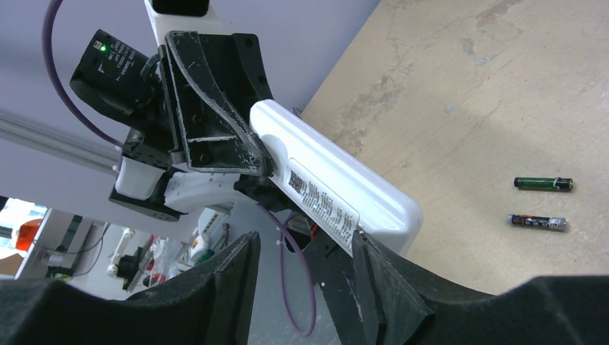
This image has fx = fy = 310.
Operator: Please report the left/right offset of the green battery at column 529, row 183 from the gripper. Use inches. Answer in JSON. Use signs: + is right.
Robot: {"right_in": 8.0}
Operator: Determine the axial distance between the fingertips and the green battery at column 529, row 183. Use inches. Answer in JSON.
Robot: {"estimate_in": 4.2}
